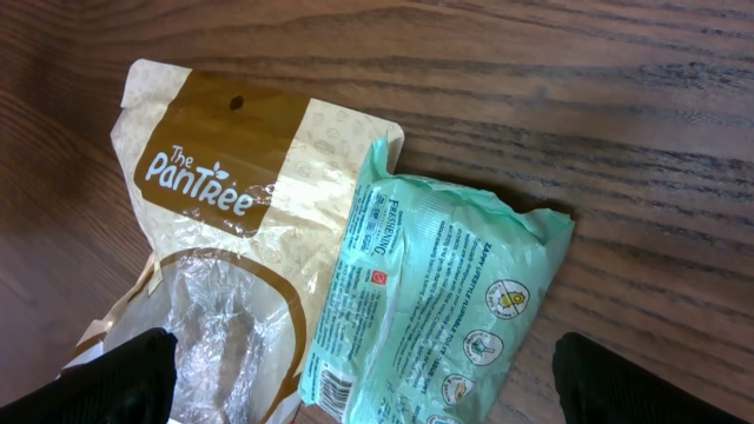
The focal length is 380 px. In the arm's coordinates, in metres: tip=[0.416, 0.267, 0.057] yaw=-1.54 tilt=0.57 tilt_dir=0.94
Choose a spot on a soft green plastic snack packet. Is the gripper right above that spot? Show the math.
Soft green plastic snack packet: at (449, 263)
Spot straight below the gripper: (426, 303)
Gap right in the picture: about 0.008 m
Gap up in the picture: about 0.016 m
Picture right, in the arm's axes = (cos(yaw), sin(yaw)) = (cos(-1.54), sin(-1.54)) = (0.031, -1.000)
Picture up, in the arm's axes = (-sin(yaw), cos(yaw)) = (1.000, 0.031)
Move = gap right * picture right + gap up * picture up = 0.008 * (0.031, -1.000) + 0.016 * (1.000, 0.031) = (0.016, -0.008) m
Target = tip + move = (0.416, 0.267) + (0.016, -0.008) = (0.432, 0.259) m
Length of the move = sqrt(0.016^2 + (-0.008)^2) = 0.018 m
Lined up (within 0.02 m)? 0.018 < 0.02, so yes
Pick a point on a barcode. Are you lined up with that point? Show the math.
Barcode: at (333, 386)
Spot straight below the gripper: (426, 303)
Gap right in the picture: about -0.039 m
Gap up in the picture: about -0.042 m
Picture right, in the arm's axes = (cos(yaw), sin(yaw)) = (cos(-1.54), sin(-1.54)) = (0.031, -1.000)
Picture up, in the arm's axes = (-sin(yaw), cos(yaw)) = (1.000, 0.031)
Move = gap right * picture right + gap up * picture up = -0.039 * (0.031, -1.000) + (-0.042) * (1.000, 0.031) = (-0.043, 0.038) m
Target = tip + move = (0.416, 0.267) + (-0.043, 0.038) = (0.373, 0.305) m
Length of the move = sqrt((-0.043)^2 + 0.038^2) = 0.057 m
Lined up (within 0.02 m)? 0.057 >= 0.02, so no
